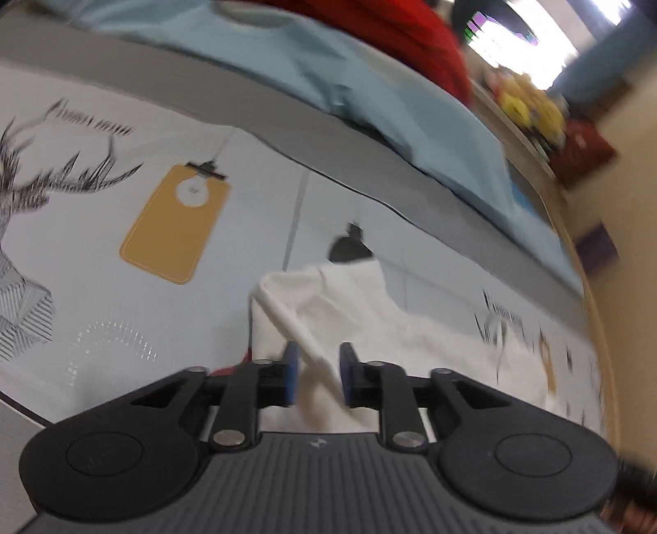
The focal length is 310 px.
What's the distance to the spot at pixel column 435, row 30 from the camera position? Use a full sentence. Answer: Looking through the camera, the spot at pixel column 435, row 30 is about 0.401 metres away.
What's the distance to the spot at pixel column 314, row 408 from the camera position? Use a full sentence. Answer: Looking through the camera, the spot at pixel column 314, row 408 is about 0.175 metres away.
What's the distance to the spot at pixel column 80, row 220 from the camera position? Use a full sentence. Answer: Looking through the camera, the spot at pixel column 80, row 220 is about 0.180 metres away.
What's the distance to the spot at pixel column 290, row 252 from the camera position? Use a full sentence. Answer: Looking through the camera, the spot at pixel column 290, row 252 is about 0.273 metres away.
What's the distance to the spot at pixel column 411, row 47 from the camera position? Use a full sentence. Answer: Looking through the camera, the spot at pixel column 411, row 47 is about 0.422 metres away.
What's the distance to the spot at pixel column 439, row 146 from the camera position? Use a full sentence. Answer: Looking through the camera, the spot at pixel column 439, row 146 is about 0.506 metres away.
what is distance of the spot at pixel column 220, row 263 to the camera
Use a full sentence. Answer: The spot at pixel column 220, row 263 has a depth from the camera of 0.231 metres.
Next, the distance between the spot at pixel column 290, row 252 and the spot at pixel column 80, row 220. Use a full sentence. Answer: The Euclidean distance from the spot at pixel column 290, row 252 to the spot at pixel column 80, row 220 measures 0.185 metres.
